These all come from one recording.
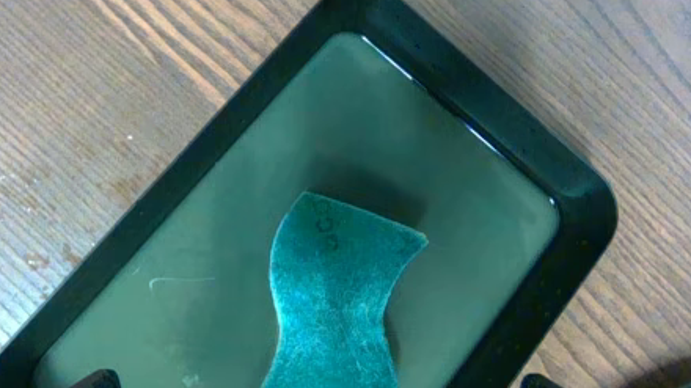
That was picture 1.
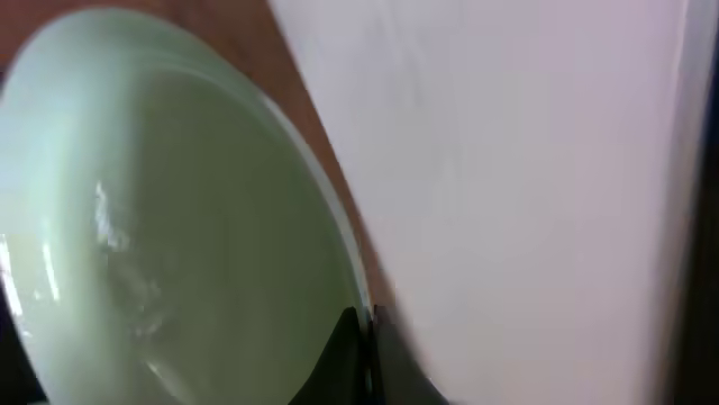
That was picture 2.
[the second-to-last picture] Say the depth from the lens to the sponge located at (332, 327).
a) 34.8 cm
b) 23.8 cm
b) 23.8 cm
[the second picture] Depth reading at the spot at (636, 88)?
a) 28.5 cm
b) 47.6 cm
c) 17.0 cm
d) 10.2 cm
a) 28.5 cm
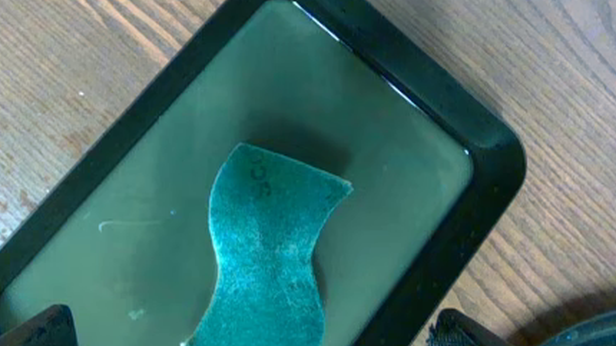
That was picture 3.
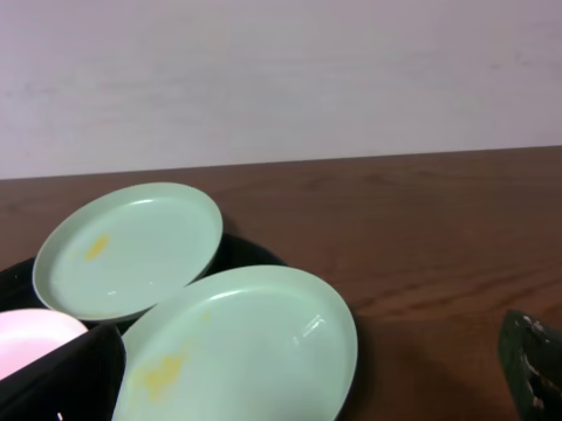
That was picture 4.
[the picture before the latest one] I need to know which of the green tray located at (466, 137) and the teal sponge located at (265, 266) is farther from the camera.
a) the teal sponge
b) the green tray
b) the green tray
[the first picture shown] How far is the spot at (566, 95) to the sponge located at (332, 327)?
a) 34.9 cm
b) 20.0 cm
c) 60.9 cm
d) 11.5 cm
b) 20.0 cm
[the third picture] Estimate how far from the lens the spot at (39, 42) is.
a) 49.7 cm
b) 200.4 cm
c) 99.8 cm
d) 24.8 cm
d) 24.8 cm
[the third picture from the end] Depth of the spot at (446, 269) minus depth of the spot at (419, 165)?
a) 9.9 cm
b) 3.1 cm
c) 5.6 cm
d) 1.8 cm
a) 9.9 cm
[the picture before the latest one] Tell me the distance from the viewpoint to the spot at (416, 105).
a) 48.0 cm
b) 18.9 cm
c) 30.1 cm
c) 30.1 cm
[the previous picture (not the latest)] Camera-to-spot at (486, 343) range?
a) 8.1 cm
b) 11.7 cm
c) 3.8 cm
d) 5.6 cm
a) 8.1 cm
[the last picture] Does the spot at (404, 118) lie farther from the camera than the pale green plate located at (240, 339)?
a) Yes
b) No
a) Yes
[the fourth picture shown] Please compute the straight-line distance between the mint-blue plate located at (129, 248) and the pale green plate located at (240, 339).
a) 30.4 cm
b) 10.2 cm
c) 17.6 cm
c) 17.6 cm
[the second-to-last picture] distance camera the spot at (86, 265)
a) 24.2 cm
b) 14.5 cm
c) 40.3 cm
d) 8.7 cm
a) 24.2 cm
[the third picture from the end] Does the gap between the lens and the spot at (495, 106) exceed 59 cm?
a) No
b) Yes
a) No
